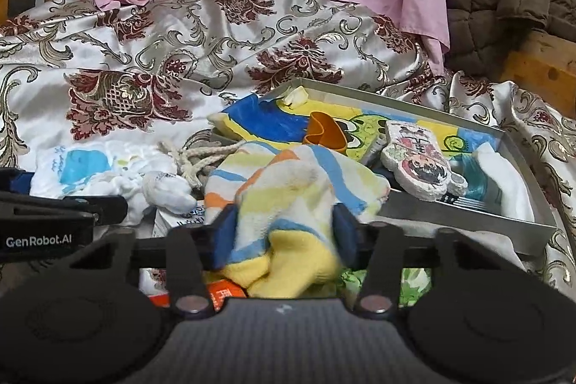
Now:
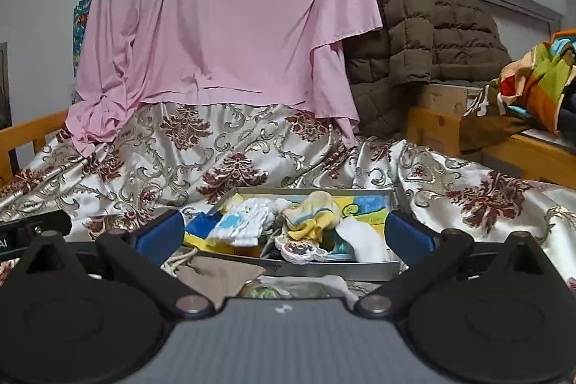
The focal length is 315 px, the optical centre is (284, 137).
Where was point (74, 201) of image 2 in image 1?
[67, 49]
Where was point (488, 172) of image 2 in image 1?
out of view
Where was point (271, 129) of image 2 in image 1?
[354, 23]
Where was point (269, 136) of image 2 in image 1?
[349, 31]
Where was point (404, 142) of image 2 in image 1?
[511, 83]
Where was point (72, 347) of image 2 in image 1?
on the gripper
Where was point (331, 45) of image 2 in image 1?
out of view
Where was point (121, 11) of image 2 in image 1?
out of view
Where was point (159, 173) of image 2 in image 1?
[197, 42]
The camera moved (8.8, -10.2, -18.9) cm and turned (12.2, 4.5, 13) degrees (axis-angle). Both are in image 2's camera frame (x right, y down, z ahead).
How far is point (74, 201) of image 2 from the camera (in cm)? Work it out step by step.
Match in image 1: (67, 49)
Lens distortion: too large to triangulate
Depth by eye ~ 50.5 cm
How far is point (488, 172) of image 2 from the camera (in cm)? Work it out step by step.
Match in image 1: out of view, so can't triangulate
Depth by eye ~ 48.9 cm
